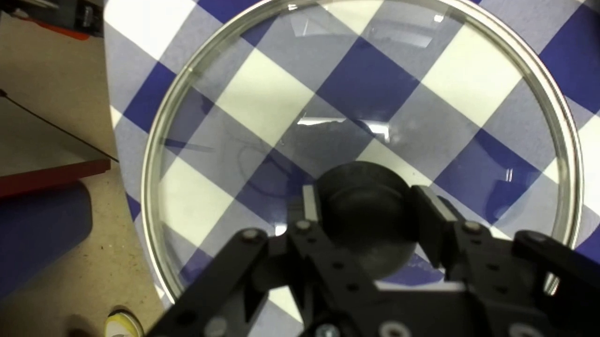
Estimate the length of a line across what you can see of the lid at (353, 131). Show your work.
Physical size ≈ 23.8 cm
Edges: (145, 160), (565, 103)
Apparent size = √((565 − 145)² + (160 − 103)²) = 424 px
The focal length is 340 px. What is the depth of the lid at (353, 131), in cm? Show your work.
Depth = focal length × physical size ÷ apparent size = 340 × 23.8 ÷ 424 = 19.1 cm
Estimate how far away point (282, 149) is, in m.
0.211
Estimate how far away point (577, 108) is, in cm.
19.1
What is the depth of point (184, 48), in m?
0.206
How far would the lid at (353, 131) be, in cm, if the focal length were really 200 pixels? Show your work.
Depth = focal length × physical size ÷ apparent size = 200 × 23.8 ÷ 424 = 11.2 cm
